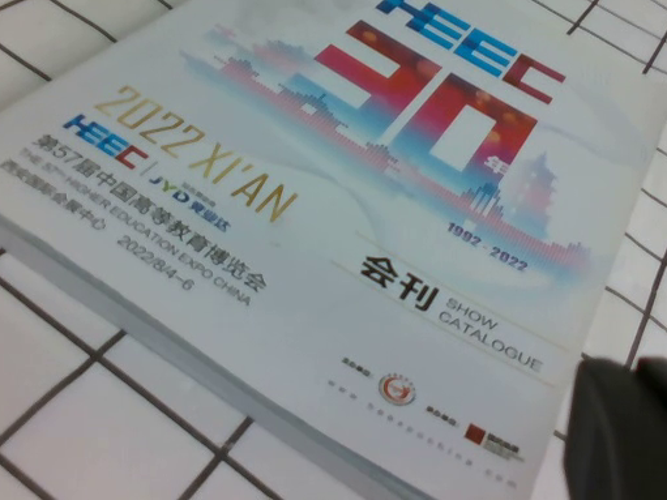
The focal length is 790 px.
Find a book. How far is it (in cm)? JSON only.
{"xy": [345, 186], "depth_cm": 29.9}
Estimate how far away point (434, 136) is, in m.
0.34
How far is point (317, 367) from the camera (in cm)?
24.2
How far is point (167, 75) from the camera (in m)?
0.31
